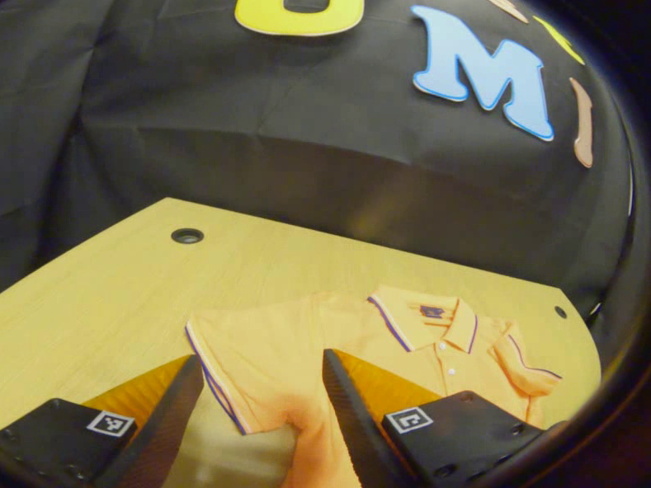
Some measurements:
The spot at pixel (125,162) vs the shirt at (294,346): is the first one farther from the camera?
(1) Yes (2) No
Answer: (1)
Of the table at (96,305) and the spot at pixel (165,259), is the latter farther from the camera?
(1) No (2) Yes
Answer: (2)
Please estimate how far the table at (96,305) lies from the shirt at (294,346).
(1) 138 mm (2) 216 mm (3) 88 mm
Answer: (2)
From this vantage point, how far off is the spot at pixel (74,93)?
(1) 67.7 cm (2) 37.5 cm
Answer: (2)
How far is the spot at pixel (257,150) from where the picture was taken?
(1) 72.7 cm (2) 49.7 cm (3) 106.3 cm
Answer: (2)
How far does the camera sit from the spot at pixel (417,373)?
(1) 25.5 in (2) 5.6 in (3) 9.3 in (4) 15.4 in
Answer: (3)
